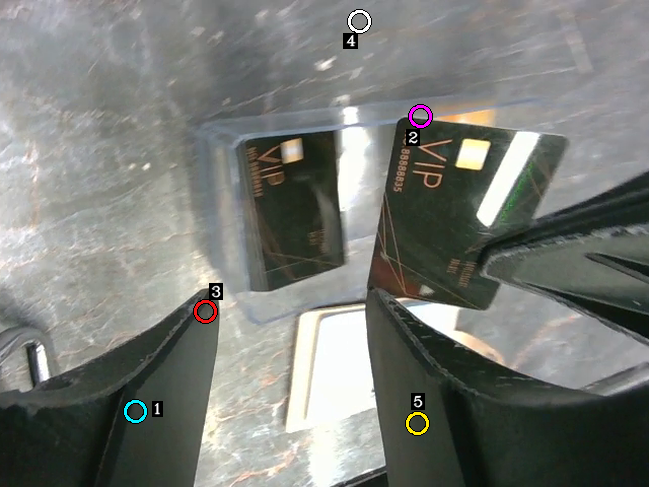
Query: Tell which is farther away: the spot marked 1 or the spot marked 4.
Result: The spot marked 4.
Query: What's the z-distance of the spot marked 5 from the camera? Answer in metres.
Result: Approximately 0.087 m.
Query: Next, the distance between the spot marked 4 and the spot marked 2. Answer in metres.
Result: Approximately 0.078 m.
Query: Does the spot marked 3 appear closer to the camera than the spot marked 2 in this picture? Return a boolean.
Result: True
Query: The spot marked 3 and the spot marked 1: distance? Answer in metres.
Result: Approximately 0.052 m.
